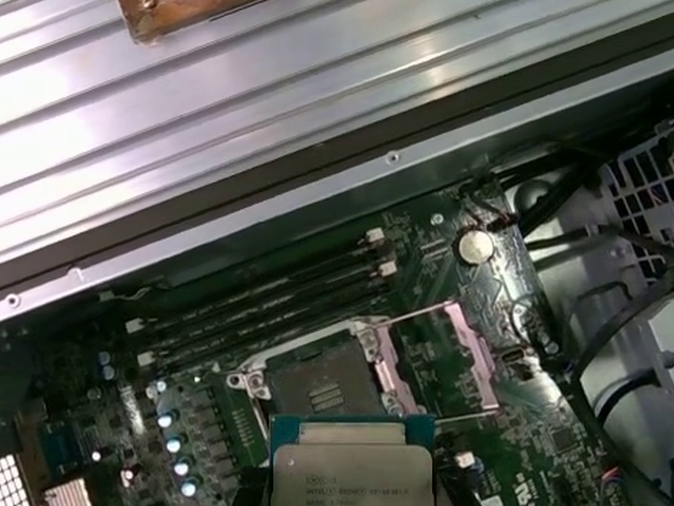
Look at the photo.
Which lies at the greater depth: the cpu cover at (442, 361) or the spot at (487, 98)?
The cpu cover at (442, 361).
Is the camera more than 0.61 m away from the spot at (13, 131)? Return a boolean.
False
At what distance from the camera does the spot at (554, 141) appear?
0.335 m.
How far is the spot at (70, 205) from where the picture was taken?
0.366 m.
